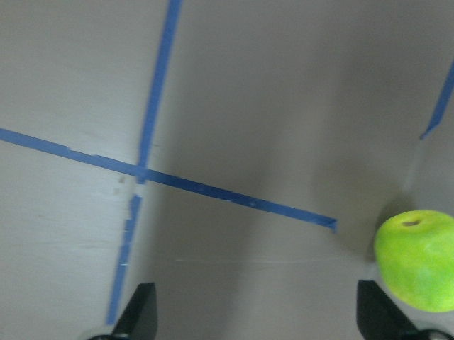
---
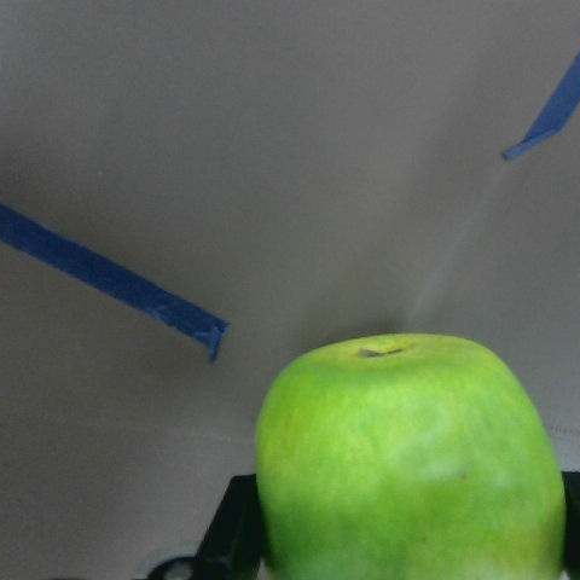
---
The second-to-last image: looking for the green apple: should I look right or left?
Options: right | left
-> right
